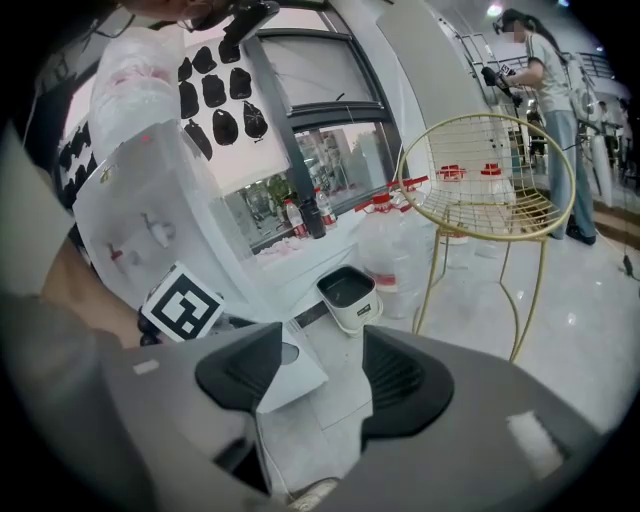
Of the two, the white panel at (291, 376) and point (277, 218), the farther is point (277, 218).
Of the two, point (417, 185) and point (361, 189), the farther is point (361, 189).
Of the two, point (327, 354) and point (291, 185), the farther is point (291, 185).
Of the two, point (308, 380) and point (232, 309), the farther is point (308, 380).
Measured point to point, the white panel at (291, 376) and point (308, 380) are 73 mm apart.
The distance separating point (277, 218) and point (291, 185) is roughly 225 mm.
